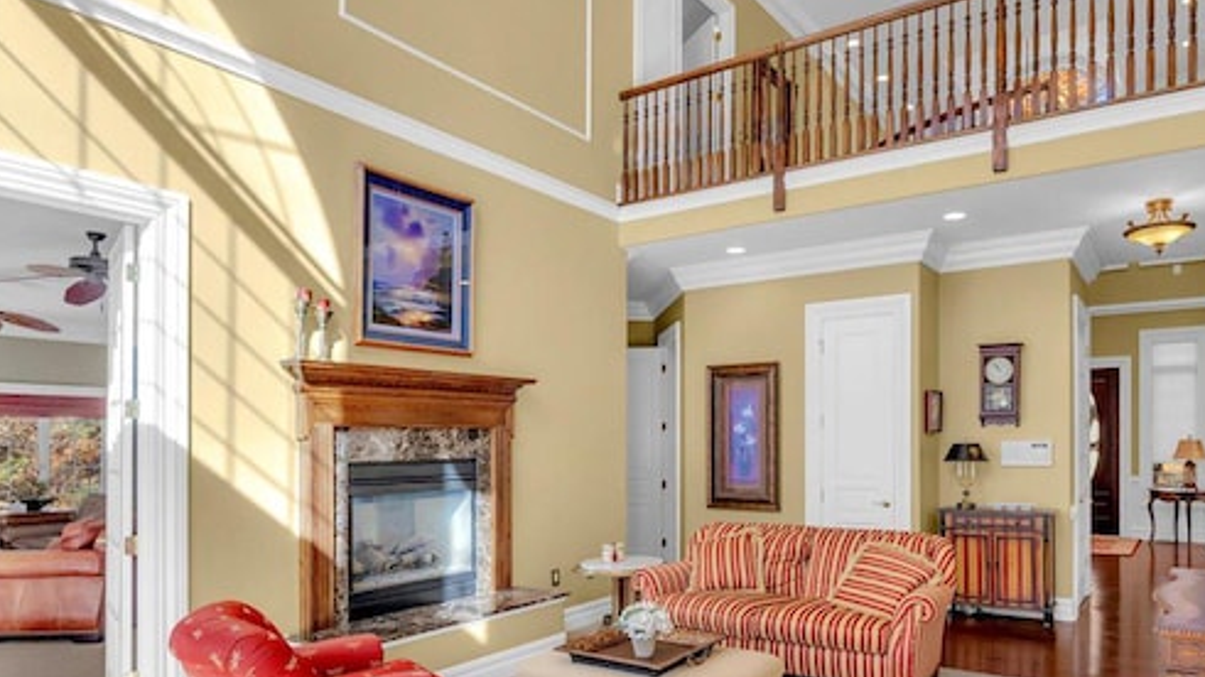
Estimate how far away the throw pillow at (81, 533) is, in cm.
584.4
